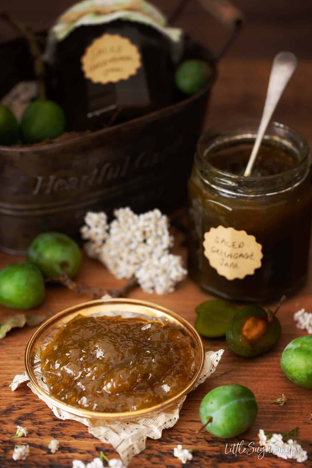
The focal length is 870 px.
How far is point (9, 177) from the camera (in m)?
0.57
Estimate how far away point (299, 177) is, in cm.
52.6
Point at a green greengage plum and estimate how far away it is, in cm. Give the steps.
Position in the image: (228, 410)
Opposite edges: (202, 423), (254, 397)
Apparent span = sqrt((254 - 202)^2 + (423 - 397)^2) = 58 px
Actual span: about 3.0 cm
Distance from the camera = focal length * actual span / apparent span = 870 * 3.0 / 58 = 45.0 cm
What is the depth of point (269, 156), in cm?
55.9
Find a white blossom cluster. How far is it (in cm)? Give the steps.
Position in the image: (135, 247)
Opposite edges: (85, 217), (183, 278)
Apparent span = sqrt((183 - 85)^2 + (278 - 217)^2) = 115 px
Actual span: about 7.7 cm
Distance from the camera = focal length * actual span / apparent span = 870 * 7.7 / 115 = 58.3 cm
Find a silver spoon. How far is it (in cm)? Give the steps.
Position in the image: (272, 98)
Opposite edges: (246, 175), (288, 52)
Apparent span = sqrt((288 - 246)^2 + (175 - 52)^2) = 130 px
Actual span: about 8.0 cm
Distance from the camera = focal length * actual span / apparent span = 870 * 8.0 / 130 = 53.5 cm
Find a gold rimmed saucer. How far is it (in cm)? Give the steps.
Position in the image: (105, 309)
Opposite edges: (24, 357), (202, 344)
Apparent span = sqrt((202 - 24)^2 + (357 - 344)^2) = 178 px
Actual span: about 10.4 cm
Distance from the camera = focal length * actual span / apparent span = 870 * 10.4 / 178 = 50.8 cm
